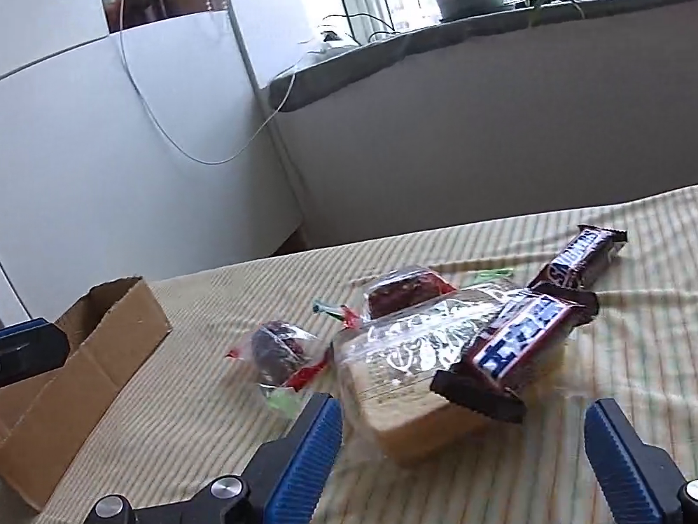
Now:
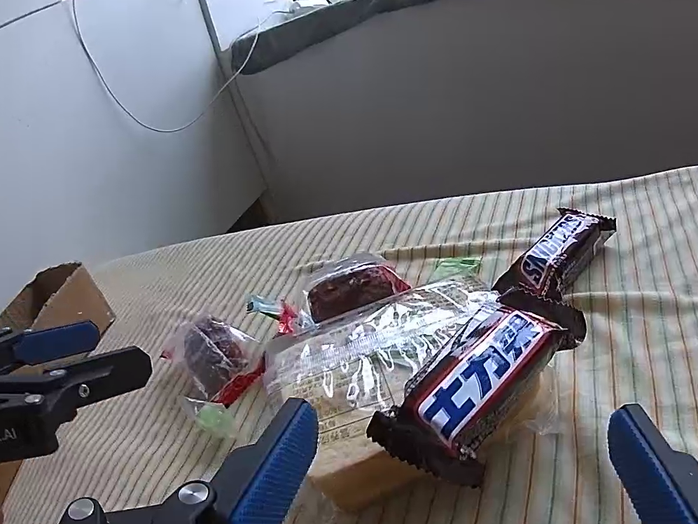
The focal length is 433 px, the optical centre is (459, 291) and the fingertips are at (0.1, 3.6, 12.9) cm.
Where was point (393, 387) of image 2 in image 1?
[447, 358]
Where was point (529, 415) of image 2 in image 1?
[558, 381]
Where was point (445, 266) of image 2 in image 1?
[483, 276]
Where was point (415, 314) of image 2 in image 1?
[462, 306]
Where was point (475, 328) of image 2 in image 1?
[512, 307]
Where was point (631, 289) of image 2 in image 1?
[641, 288]
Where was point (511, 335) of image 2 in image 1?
[541, 310]
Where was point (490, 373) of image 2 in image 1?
[527, 335]
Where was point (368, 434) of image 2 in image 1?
[431, 390]
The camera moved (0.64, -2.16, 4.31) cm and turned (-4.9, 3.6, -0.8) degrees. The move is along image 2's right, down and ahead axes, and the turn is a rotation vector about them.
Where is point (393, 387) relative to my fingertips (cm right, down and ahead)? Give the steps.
In image 1: (447, 358)
Lens distortion: small
Corrected for the turn = (447, 358) rotated by (4.9, -3.6, 0.8) degrees = (419, 320)
Parallax in y = 320 - 387 = -67 px
Pixels from centre = 320 - 291 = 29 px
Depth = (focal length × move down - pixels from centre × move ahead) / parallax = (433 × (-2.16) - 29 × 4.31) / (-67) = (-935.28 - 124.99) / (-67) = -1060.27 / (-67) = 15.8 cm
Right of the camera = (x - centre x) × depth / focal length = (393 - 459) × 15.8 / 433 = -2.4 cm
Down from the camera = (y - centre y) × depth / focal length = (387 - 291) × 15.8 / 433 = 3.5 cm
Offset = (right, down, depth) - fingertips = (-2.4, 3.5, 15.8) - (0.1, 3.6, 12.9) = (-2.5, -0.1, 2.9) cm
Between the fingers? no
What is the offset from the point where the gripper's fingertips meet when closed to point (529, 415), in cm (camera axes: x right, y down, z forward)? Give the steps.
In image 1: (558, 381)
Lens distortion: small
Corrected for the turn = (558, 381) rotated by (4.9, -3.6, 0.8) degrees = (528, 343)
Parallax in y = 343 - 415 = -72 px
Pixels from centre = 343 - 291 = 52 px
Depth = (focal length × move down - pixels from centre × move ahead) / parallax = (433 × (-2.16) - 52 × 4.31) / (-72) = (-935.28 - 224.12) / (-72) = -1159.4 / (-72) = 16.1 cm
Right of the camera ≈ 2.7 cm
Down from the camera ≈ 4.8 cm
Offset = (right, down, depth) - fingertips = (2.7, 4.8, 16.1) - (0.1, 3.6, 12.9) = (2.6, 1.2, 3.2) cm
Between the fingers? no
